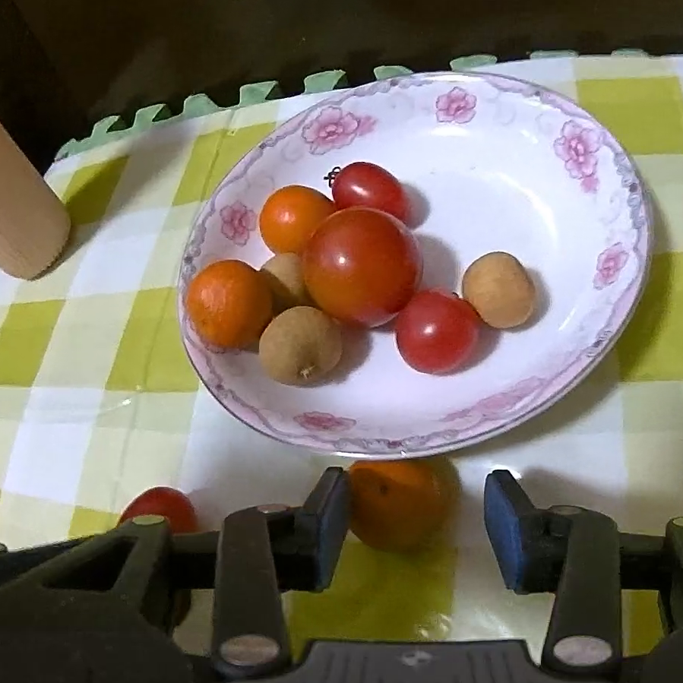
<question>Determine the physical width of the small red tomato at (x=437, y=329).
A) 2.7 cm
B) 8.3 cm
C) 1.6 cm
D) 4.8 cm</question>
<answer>A</answer>
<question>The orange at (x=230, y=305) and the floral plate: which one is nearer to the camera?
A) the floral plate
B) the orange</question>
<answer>B</answer>
